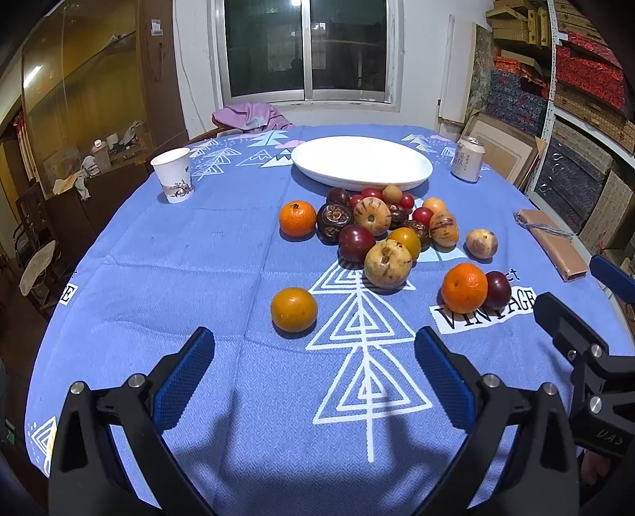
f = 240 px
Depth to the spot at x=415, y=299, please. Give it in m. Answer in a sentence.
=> Along the camera's viewing axis, the spot at x=415, y=299 is 0.222 m out.
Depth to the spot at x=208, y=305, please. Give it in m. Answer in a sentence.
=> Along the camera's viewing axis, the spot at x=208, y=305 is 0.219 m out.
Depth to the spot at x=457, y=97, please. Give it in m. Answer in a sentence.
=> Along the camera's viewing axis, the spot at x=457, y=97 is 1.156 m out.
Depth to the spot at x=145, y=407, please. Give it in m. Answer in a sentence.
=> Along the camera's viewing axis, the spot at x=145, y=407 is 0.053 m out.
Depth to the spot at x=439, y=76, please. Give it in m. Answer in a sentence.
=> Along the camera's viewing axis, the spot at x=439, y=76 is 1.089 m out.
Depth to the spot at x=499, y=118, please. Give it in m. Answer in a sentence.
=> Along the camera's viewing axis, the spot at x=499, y=118 is 1.039 m out.
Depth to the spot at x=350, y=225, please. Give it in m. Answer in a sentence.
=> Measured from the camera, the spot at x=350, y=225 is 0.252 m away.
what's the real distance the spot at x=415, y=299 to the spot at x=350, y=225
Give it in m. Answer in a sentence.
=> The spot at x=415, y=299 and the spot at x=350, y=225 are 0.101 m apart.
